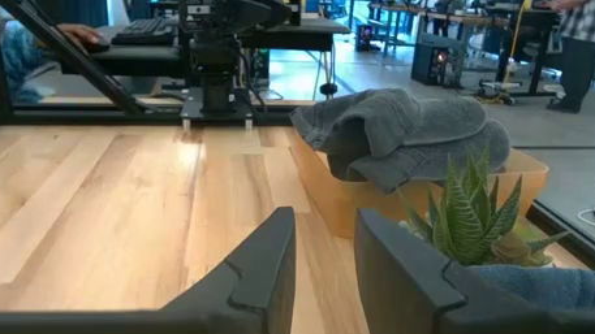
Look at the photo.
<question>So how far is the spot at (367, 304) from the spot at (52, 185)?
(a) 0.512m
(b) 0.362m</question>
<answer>a</answer>
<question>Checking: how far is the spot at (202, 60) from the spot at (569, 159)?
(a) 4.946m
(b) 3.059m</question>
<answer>b</answer>
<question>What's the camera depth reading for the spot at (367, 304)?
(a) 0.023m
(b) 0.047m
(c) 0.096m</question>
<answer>c</answer>
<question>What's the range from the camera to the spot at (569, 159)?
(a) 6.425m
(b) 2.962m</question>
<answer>b</answer>
